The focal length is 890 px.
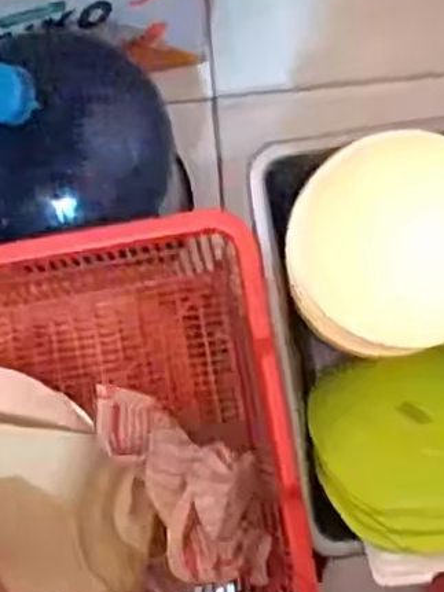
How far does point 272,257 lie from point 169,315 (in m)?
0.124

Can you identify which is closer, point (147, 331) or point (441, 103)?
point (147, 331)

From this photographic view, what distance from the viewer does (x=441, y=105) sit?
1.329 m

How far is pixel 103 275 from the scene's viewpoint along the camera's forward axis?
0.750m

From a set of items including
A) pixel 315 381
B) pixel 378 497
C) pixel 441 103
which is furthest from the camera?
pixel 441 103

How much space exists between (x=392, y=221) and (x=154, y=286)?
22.0 centimetres

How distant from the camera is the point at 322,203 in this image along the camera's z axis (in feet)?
2.027

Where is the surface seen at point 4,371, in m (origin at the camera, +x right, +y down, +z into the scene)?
(-0.178, 0.062, 0.720)

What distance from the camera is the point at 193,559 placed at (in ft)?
2.191

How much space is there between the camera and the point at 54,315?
744 mm

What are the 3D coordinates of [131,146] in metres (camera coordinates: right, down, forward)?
(-0.104, -0.170, 1.020)

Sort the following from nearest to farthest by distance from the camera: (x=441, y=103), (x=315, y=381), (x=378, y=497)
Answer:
(x=378, y=497)
(x=315, y=381)
(x=441, y=103)

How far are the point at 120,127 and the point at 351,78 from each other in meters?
0.505

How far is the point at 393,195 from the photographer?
2.021 feet

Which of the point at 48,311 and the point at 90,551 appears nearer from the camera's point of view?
the point at 90,551

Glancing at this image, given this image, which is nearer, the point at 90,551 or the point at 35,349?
the point at 90,551

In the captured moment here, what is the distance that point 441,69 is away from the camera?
1.356 m

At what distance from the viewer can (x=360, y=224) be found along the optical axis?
0.616 meters

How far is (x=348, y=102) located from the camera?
4.369 feet

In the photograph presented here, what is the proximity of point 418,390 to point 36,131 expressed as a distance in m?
0.563

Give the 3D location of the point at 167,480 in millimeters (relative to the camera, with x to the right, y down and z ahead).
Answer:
(-41, 138, 654)

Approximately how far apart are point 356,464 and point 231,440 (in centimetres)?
11.5

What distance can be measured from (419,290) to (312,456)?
14.5 centimetres
